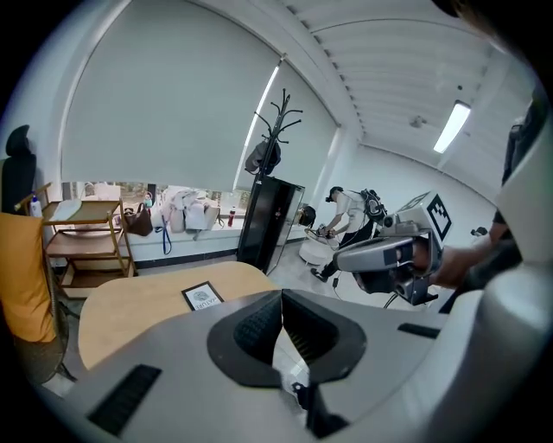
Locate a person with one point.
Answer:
(349,211)

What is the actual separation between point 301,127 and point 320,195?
52.87 inches

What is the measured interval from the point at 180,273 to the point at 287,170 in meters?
1.739

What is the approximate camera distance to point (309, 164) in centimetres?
210.3

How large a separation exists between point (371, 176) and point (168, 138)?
3.630 m

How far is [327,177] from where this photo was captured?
2.418 meters

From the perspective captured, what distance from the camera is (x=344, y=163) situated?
99.06 inches

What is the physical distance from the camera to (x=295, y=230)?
2.374 meters

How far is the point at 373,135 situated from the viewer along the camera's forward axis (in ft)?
7.459

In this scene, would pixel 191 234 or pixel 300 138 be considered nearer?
pixel 191 234

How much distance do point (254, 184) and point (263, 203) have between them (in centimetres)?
21.5

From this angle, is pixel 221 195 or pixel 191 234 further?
pixel 221 195

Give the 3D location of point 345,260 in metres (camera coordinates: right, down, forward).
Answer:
(0.076, 0.044, 0.137)

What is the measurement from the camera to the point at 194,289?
541mm

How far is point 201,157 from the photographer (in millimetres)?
1062

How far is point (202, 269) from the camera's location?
68.0 cm

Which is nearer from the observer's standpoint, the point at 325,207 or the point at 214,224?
the point at 214,224

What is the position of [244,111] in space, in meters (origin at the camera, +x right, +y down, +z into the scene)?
(-0.364, -1.148, 1.085)
